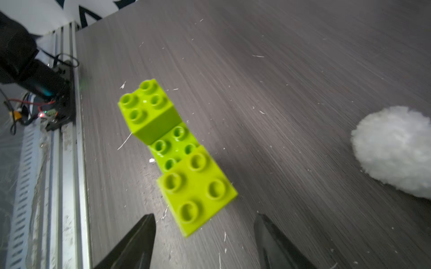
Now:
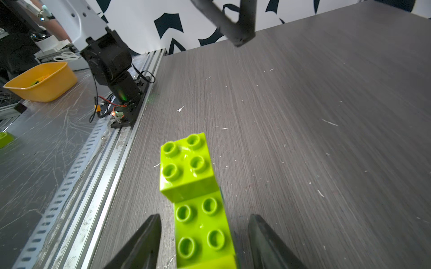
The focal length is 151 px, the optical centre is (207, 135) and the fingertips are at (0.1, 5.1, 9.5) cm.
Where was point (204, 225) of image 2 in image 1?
[179, 148]
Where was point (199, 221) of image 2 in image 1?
[174, 147]
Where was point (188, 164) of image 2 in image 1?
[149, 104]
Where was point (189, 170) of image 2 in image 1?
[152, 110]
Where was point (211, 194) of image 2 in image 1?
[177, 125]
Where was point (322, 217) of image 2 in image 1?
[265, 128]
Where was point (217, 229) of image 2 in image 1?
[189, 143]
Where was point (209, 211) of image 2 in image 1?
[179, 136]
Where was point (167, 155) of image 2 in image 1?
[127, 106]
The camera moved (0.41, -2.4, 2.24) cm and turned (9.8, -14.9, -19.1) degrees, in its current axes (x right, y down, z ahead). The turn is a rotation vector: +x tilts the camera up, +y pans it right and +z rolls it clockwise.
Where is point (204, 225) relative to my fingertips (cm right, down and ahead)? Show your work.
Match in image 1: (179, 148)
Lens distortion: small, but non-square pixels can throw off triangulation
Estimated depth ~ 8.4 cm
Right of the camera ~ -0.2 cm
Down from the camera ~ 4.7 cm
From the fingertips = (right, down, depth) - fingertips = (-0.2, 4.7, 8.4) - (0.1, 5.1, 9.5) = (-0.3, -0.4, -1.1) cm
Is that point where the fingertips would close? yes
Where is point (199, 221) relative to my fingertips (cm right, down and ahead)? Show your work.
Match in image 1: (174, 147)
Lens distortion: small, but non-square pixels can throw off triangulation
Estimated depth ~ 8.6 cm
Right of the camera ~ -0.5 cm
Down from the camera ~ 4.6 cm
From the fingertips = (right, down, depth) - fingertips = (-0.5, 4.6, 8.6) - (0.1, 5.1, 9.5) = (-0.6, -0.5, -0.9) cm
Is that point where the fingertips would close? yes
